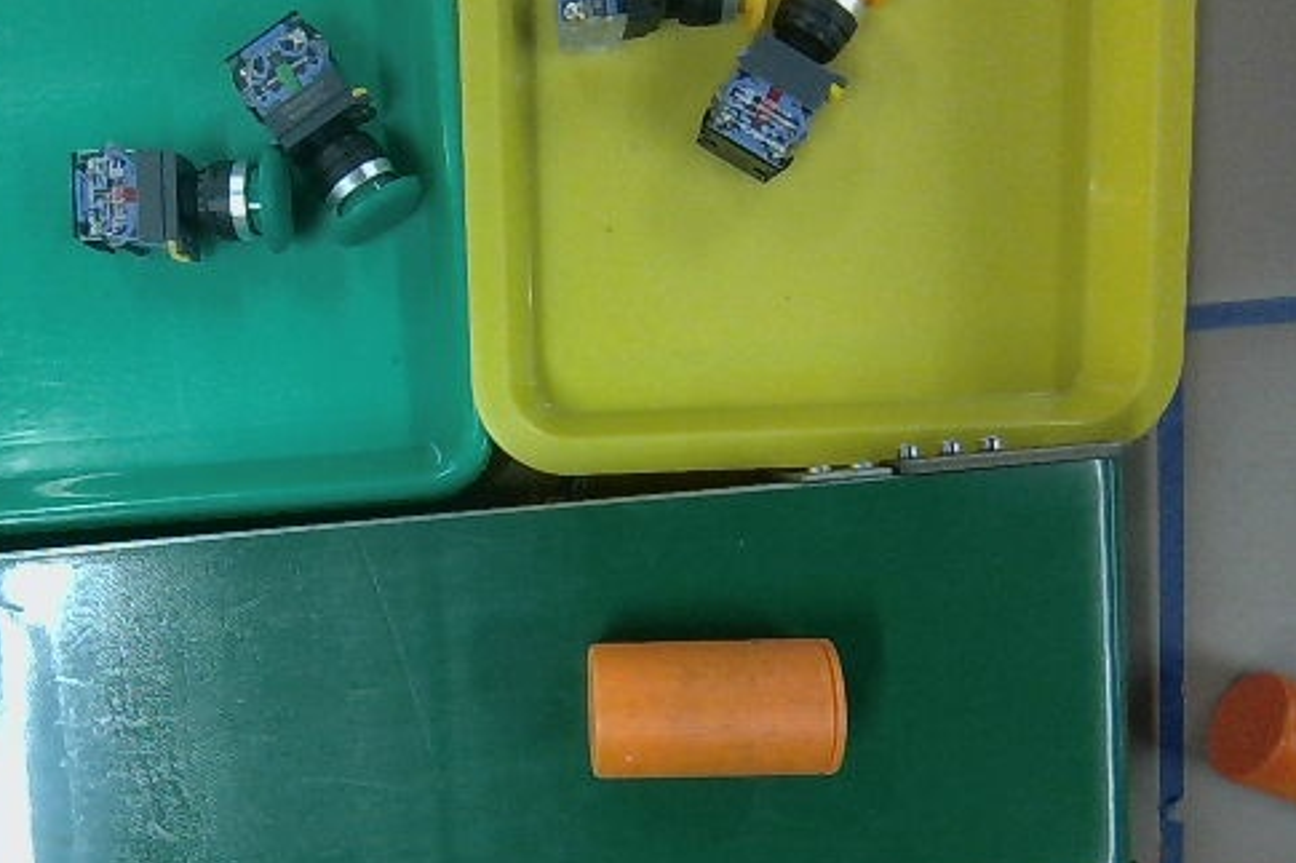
Looking at the orange cylinder located at (677, 709), how wide is it?
[1] 2.1 centimetres
[2] 1.0 centimetres
[3] 4.5 centimetres
-> 3
What's the span of the orange cylinder located at (677, 709) along its longest direction?
[1] 8.4 centimetres
[2] 12.6 centimetres
[3] 18.8 centimetres
-> 1
what depth is the orange cylinder located at (677, 709) at
[1] 41.0 centimetres
[2] 110.2 centimetres
[3] 67.2 centimetres
[4] 180.9 centimetres
-> 1
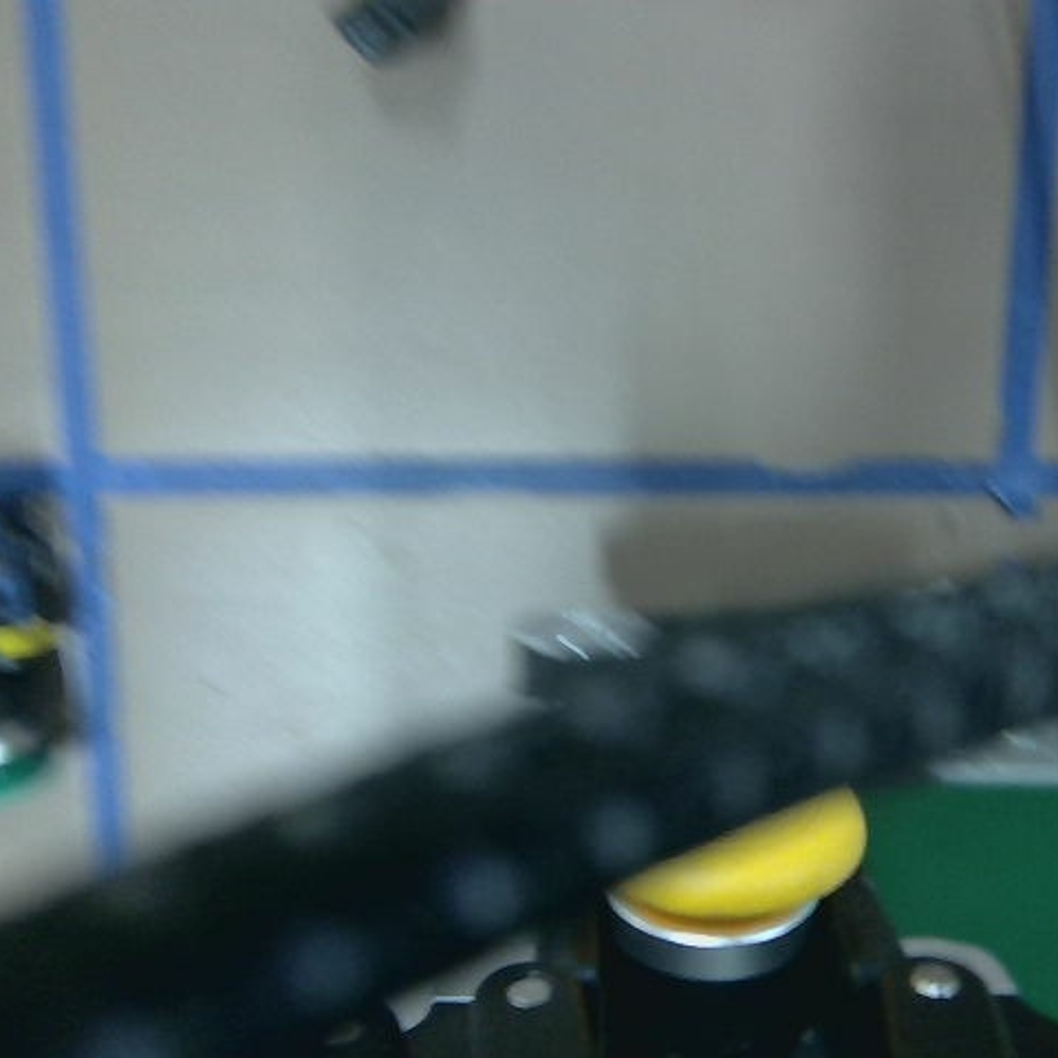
Looking at the yellow button located at (792, 858), how wide is it?
[1] 1.1 centimetres
[2] 2.3 centimetres
-> 1
what depth is the yellow button located at (792, 858) at
[1] 5.9 centimetres
[2] 2.7 centimetres
[3] 1.2 centimetres
[4] 12.9 centimetres
-> 4
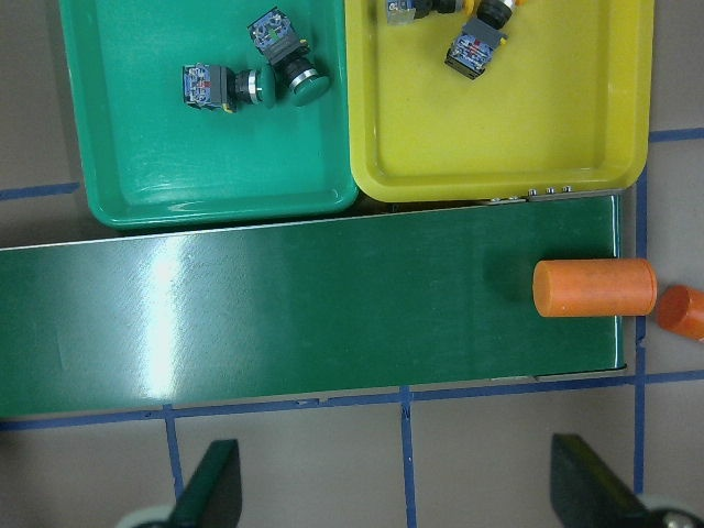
what depth is the orange cylinder located at (600, 286) at
[1] 15.3 centimetres
[2] 24.7 centimetres
[3] 9.5 centimetres
[4] 39.7 centimetres
-> 4
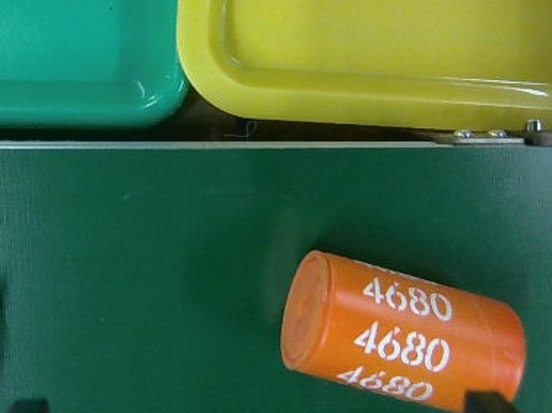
what depth is the orange cylinder at
[1] 15.2 centimetres
[2] 9.6 centimetres
[3] 24.0 centimetres
-> 3
